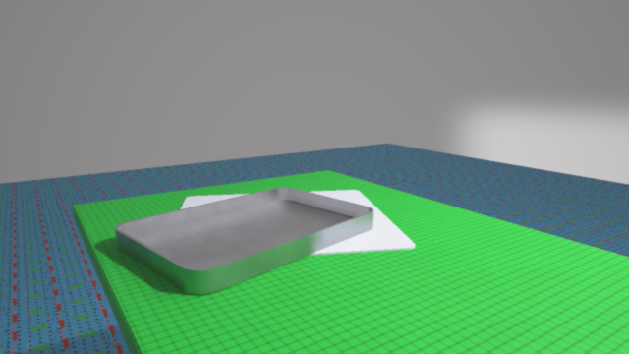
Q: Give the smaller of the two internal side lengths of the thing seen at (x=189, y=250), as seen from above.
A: 203 mm
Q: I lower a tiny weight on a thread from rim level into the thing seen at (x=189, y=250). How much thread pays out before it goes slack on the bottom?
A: 22 mm
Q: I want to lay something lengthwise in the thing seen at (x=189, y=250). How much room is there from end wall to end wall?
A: 300 mm
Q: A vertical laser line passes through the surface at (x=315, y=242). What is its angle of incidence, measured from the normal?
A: 90 degrees
